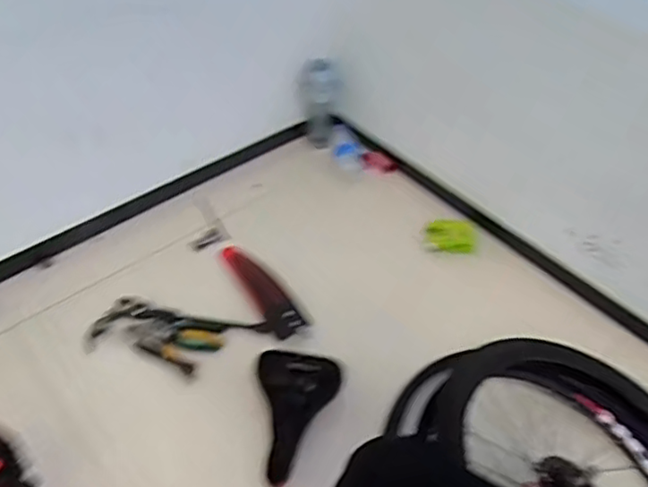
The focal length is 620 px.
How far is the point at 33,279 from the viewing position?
1.259 metres

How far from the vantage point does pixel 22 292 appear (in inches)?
49.08

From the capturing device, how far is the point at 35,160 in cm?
120.2

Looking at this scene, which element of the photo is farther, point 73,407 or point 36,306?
point 36,306

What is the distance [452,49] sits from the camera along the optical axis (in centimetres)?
130.3

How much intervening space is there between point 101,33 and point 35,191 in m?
0.407

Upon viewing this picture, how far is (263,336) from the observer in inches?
46.05

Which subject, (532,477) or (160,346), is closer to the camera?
(532,477)

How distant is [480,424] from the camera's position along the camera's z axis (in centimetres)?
95.9

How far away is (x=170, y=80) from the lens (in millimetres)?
1446

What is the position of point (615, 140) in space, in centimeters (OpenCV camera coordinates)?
(54.8, -19.3, 116.0)

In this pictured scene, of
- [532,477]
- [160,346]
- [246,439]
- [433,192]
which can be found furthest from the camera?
[433,192]

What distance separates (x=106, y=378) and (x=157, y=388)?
97 mm

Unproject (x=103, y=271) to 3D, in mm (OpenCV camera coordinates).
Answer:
(-479, 61, 1338)

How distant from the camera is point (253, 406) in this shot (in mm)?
1051

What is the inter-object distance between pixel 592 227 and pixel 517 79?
1.090 feet

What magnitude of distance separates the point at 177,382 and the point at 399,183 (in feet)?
2.243

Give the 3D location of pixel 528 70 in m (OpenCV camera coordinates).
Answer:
(0.398, -0.337, 1.201)

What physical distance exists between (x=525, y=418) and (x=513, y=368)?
91 mm

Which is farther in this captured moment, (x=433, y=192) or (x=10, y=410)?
(x=433, y=192)

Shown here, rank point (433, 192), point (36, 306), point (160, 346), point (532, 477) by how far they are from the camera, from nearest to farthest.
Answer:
point (532, 477)
point (160, 346)
point (36, 306)
point (433, 192)

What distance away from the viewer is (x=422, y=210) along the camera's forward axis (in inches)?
55.92

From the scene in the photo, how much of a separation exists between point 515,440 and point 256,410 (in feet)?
1.384
